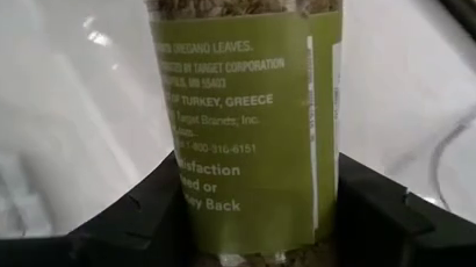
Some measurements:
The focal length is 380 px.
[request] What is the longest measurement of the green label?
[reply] about 45 millimeters
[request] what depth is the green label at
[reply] about 65 millimeters
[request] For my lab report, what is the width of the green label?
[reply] about 32 millimeters
